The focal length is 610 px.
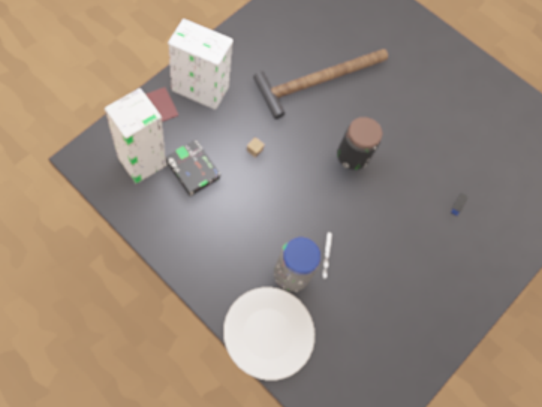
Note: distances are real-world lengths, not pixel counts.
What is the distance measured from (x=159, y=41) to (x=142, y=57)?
8.7 cm

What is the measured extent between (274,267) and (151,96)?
1.483 feet

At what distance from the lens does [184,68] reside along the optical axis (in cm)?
120.7

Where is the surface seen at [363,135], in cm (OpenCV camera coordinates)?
(17.5, -13.1, 119.4)

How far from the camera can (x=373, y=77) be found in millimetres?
1377

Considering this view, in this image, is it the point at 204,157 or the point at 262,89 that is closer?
the point at 204,157

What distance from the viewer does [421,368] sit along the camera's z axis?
115.6 centimetres

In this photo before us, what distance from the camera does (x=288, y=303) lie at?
1156 millimetres

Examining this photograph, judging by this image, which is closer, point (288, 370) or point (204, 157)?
point (288, 370)

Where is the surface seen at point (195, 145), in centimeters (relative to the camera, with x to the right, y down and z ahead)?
(-15.4, -11.8, 123.7)

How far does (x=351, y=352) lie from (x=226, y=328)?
0.758ft

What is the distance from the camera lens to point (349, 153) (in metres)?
1.228

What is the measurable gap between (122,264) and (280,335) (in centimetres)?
78.3

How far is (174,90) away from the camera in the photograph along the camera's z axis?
130.6 cm

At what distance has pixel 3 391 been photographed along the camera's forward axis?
1615mm

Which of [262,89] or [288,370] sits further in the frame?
[262,89]

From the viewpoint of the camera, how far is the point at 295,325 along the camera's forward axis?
115.0 cm

